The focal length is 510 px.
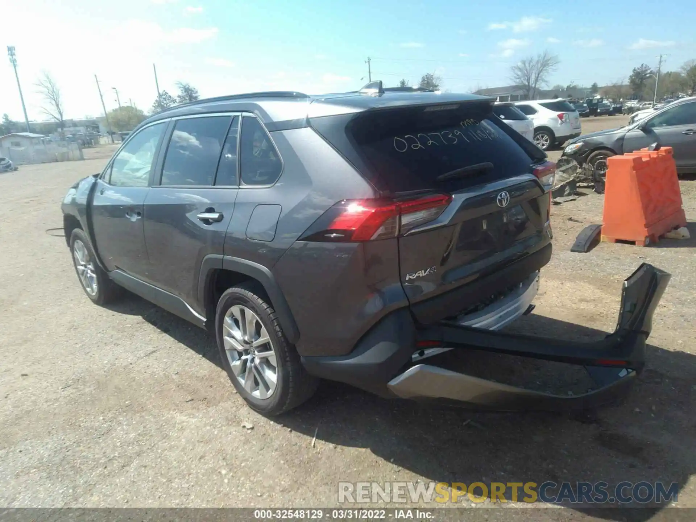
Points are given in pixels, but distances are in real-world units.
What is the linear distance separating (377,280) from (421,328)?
0.36m

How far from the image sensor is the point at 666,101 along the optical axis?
182 ft

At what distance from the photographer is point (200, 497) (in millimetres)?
2629

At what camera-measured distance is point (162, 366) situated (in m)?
4.04

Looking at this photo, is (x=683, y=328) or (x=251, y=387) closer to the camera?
(x=251, y=387)

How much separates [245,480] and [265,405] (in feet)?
1.68

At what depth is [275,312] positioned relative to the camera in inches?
113

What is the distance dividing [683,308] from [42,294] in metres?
6.63

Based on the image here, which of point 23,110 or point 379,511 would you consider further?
point 23,110

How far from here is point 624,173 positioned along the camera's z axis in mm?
5953

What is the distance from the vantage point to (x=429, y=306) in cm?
259

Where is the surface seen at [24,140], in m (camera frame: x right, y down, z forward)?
(-32.89, -12.25, 52.19)

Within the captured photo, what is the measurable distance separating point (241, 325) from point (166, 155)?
1531mm

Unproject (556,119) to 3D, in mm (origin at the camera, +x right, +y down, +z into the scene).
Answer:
(6902, -4695, 16984)

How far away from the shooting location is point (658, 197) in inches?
244

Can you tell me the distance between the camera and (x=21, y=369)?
4164 millimetres

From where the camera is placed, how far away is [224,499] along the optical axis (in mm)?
2605

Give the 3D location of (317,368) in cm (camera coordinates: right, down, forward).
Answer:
(-17, 58, 276)

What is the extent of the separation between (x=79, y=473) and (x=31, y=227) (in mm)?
9258

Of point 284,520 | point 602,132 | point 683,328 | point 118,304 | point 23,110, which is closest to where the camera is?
point 284,520

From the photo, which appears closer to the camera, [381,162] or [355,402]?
[381,162]

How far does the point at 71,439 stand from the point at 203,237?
58.8 inches

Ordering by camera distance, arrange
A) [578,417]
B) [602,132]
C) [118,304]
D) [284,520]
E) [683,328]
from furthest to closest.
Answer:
[602,132]
[118,304]
[683,328]
[578,417]
[284,520]
